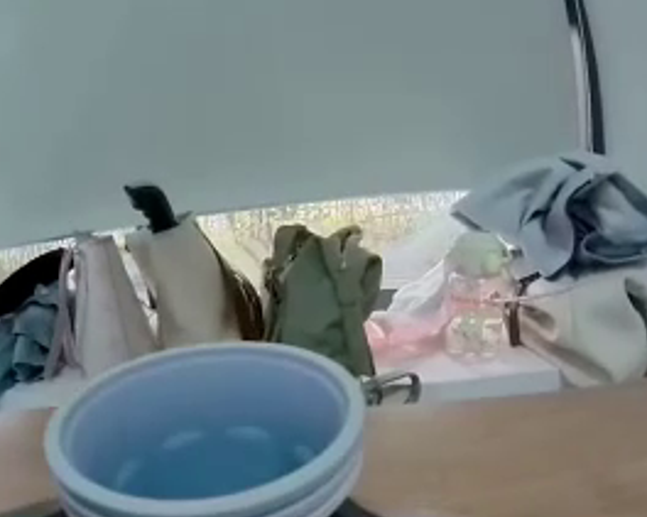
depth reading for pixel (518, 104): 71.0 cm
pixel (371, 165) depth from viewpoint: 70.1 cm
pixel (99, 77) depth from viewpoint: 60.7 cm
pixel (99, 77)–pixel (94, 204) distance: 25.9 cm
